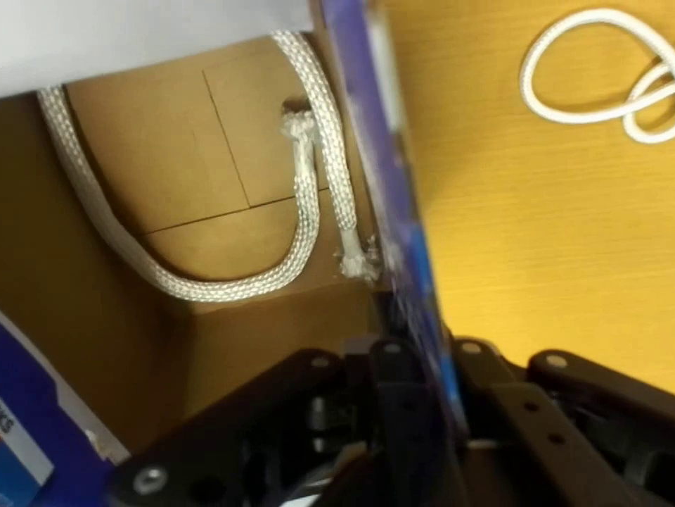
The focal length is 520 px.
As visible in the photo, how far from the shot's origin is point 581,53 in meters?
0.280

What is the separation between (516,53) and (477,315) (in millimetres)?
185

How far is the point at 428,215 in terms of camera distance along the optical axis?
33.5 centimetres

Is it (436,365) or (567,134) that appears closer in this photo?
(436,365)

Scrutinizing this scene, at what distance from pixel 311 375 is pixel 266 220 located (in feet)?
0.745

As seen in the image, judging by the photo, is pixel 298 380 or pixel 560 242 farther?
pixel 560 242

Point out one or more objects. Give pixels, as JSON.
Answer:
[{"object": "thick white braided rope", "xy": [222, 290]}]

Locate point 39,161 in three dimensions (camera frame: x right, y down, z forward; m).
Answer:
(-0.160, -0.049, 0.268)

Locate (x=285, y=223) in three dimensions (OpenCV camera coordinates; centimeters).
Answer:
(-3.4, -1.9, 33.3)

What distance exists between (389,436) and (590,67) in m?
0.265

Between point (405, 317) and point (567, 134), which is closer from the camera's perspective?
point (405, 317)

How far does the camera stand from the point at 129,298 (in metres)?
0.318

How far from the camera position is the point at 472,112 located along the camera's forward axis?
0.296 m

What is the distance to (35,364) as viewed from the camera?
7.49 inches

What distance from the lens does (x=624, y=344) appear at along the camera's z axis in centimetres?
40.6

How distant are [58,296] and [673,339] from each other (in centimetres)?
42.4

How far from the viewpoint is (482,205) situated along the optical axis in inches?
13.05

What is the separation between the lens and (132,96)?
28.6 cm
